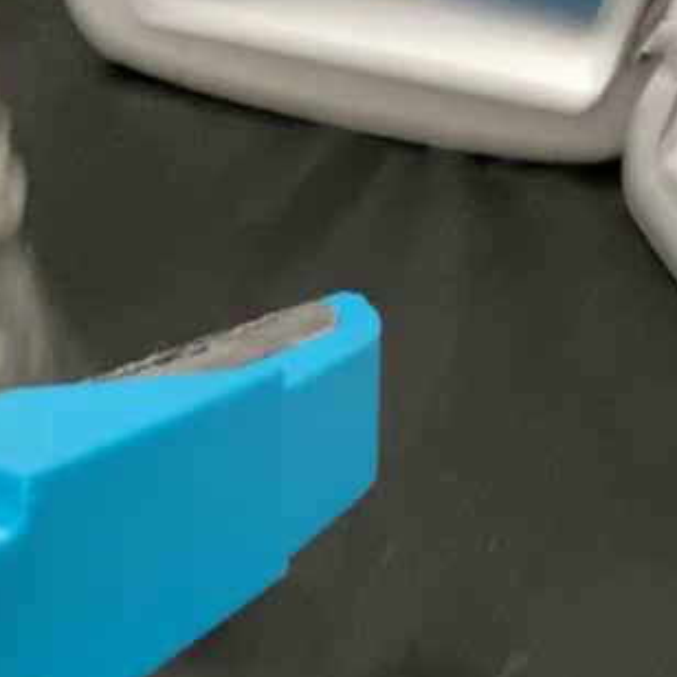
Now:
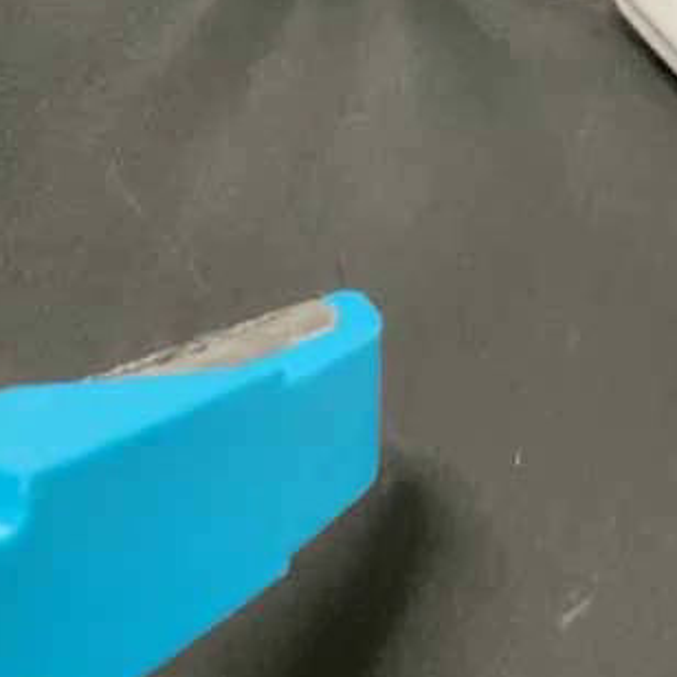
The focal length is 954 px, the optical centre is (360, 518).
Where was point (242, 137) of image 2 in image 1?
[313, 281]
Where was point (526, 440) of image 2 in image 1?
[497, 535]
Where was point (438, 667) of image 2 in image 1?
out of view
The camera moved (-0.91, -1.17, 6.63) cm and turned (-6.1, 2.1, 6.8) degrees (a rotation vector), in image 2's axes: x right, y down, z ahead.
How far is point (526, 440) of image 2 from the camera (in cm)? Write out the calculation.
Same point in image 1: (497, 535)
Lens distortion: small
With the camera's turn undone = (497, 535) rotated by (6.1, -2.1, -6.8) degrees = (457, 419)
Shift in x = 457 - 526 = -69 px
Pixels from centre = 457 - 360 = 97 px
Depth = (focal length * move right - pixels from centre * move ahead) / shift = (954 * (-0.91) - 97 * 6.63) / (-69) = (-868.14 - 643.11) / (-69) = -1511.25 / (-69) = 21.9 cm
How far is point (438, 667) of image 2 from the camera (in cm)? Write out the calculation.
Same point in image 1: out of view, so can't triangulate
Depth by eye ~ 18.6 cm
